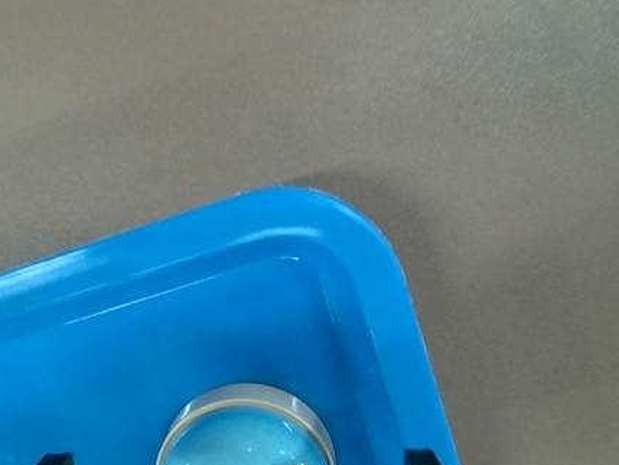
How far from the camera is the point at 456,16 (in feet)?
0.61

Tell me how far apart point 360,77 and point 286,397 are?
11.1cm

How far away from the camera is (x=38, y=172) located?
0.19 m

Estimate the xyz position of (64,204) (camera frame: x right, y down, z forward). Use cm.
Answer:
(-8.6, -1.0, 19.2)

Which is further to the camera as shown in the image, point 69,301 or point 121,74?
point 121,74

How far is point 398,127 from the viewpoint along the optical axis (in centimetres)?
18.9

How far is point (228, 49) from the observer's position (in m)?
0.19

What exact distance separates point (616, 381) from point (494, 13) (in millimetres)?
132

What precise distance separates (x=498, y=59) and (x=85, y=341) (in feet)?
0.56

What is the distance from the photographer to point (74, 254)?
159 mm

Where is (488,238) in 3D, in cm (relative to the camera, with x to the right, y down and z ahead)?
(6.0, 0.2, 19.3)

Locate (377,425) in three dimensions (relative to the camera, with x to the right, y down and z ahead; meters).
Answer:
(0.023, 0.066, 0.190)

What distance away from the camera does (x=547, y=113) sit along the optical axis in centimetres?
18.9

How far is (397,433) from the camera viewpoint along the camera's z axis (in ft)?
0.56

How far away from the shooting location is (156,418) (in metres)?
0.20

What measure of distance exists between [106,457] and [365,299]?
117 millimetres

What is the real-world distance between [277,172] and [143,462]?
0.12 m

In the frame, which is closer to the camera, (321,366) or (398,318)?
(398,318)

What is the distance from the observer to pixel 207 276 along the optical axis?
0.623 feet

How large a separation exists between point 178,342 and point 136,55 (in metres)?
0.10
